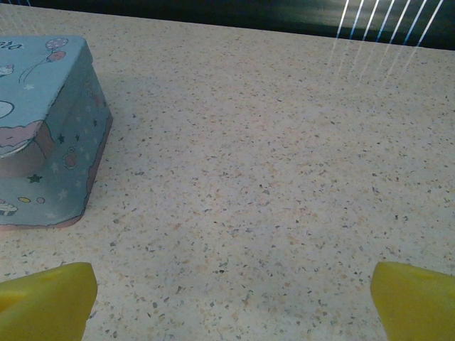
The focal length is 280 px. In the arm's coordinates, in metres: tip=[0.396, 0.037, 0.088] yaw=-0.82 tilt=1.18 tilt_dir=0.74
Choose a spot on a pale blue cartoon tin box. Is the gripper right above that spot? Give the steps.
Pale blue cartoon tin box: at (43, 121)
Where the gripper would land: (229, 331)
Gap right in the image ≈ -0.103 m
Gap up in the image ≈ 0.086 m
Image right, in the arm's axes = (cos(yaw), sin(yaw)) = (cos(-0.82), sin(-0.82)) = (0.682, -0.731)
Image up, in the arm's axes = (-sin(yaw), cos(yaw)) = (0.731, 0.682)
Move = gap right × image right + gap up × image up = -0.103 × (0.682, -0.731) + 0.086 × (0.731, 0.682) = (-0.007, 0.134) m
New position = tip + move = (0.396, 0.037) + (-0.007, 0.134) = (0.389, 0.171) m
Distance to move = √((-0.007)² + 0.134²) = 0.134 m
Lined up (within 0.02 m)? 0.134 ≥ 0.02, so no
